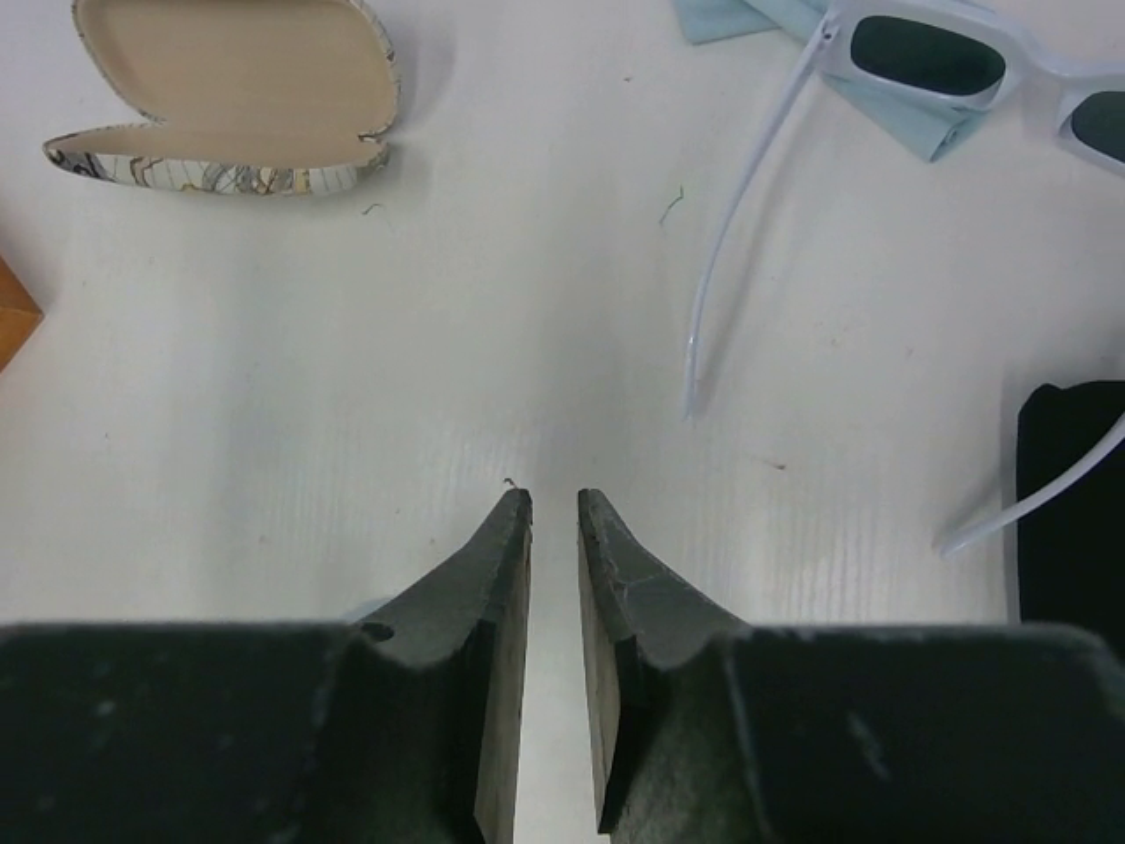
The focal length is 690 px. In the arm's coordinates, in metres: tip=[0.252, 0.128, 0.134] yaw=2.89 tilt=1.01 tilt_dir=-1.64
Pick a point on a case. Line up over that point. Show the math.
Case: at (268, 97)
Going straight down, the gripper lands at: (641, 496)
Offset right in the image ≈ -0.171 m
Offset up in the image ≈ 0.185 m
Image right, in the arm's axes = (cos(yaw), sin(yaw)) = (cos(2.89), sin(2.89)) = (-0.969, 0.249)
Image up, in the arm's axes = (-sin(yaw), cos(yaw)) = (-0.249, -0.969)
Move = offset right × image right + offset up × image up = -0.171 × (-0.969, 0.249) + 0.185 × (-0.249, -0.969) = (0.120, -0.222) m
Goal = tip + move = (0.252, 0.128) + (0.120, -0.222) = (0.372, -0.094) m
Distance to move = √(0.120² + (-0.222)²) = 0.252 m
Lined up before moving (within 0.02 m)? 0.252 ≥ 0.02, so no
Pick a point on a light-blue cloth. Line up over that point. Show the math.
Light-blue cloth: at (932, 130)
Going straight down, the gripper lands at: (641, 496)
Offset right in the image ≈ 0.109 m
Offset up in the image ≈ 0.131 m
Image right, in the arm's axes = (cos(yaw), sin(yaw)) = (cos(2.89), sin(2.89)) = (-0.969, 0.249)
Image up, in the arm's axes = (-sin(yaw), cos(yaw)) = (-0.249, -0.969)
Move = offset right × image right + offset up × image up = 0.109 × (-0.969, 0.249) + 0.131 × (-0.249, -0.969) = (-0.138, -0.100) m
Goal = tip + move = (0.252, 0.128) + (-0.138, -0.100) = (0.114, 0.028) m
Distance to move = √((-0.138)² + (-0.100)²) = 0.170 m
Lined up before moving (within 0.02 m)? 0.170 ≥ 0.02, so no
